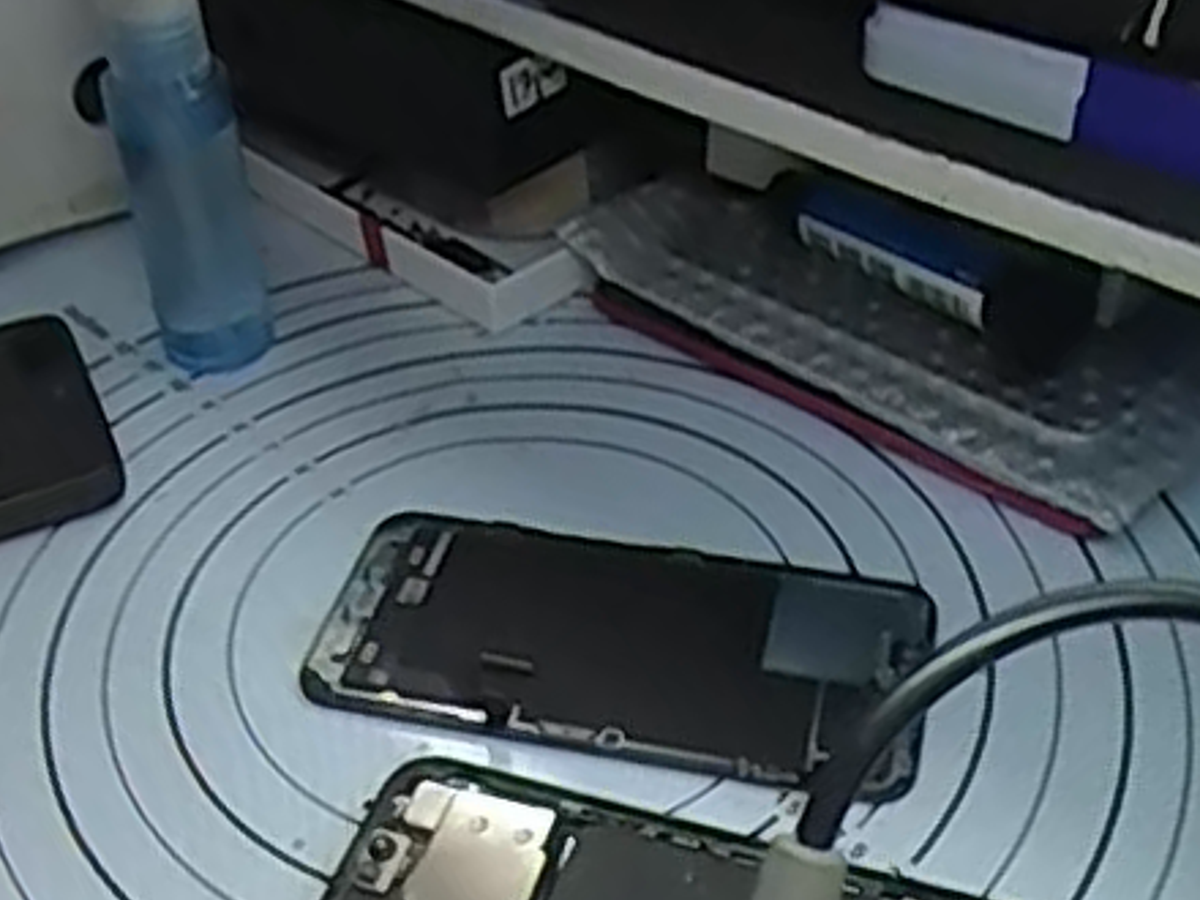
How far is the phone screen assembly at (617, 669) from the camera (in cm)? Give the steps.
Edges: (338, 594), (887, 689)
Real span ≈ 11.8 cm
Apparent span = sqrt((887 - 338)^2 + (689 - 594)^2) = 557 px
Focal length ≈ 1530 px
Distance from the camera = focal length * real span / apparent span = 1530 * 11.8 / 557 = 32.4 cm
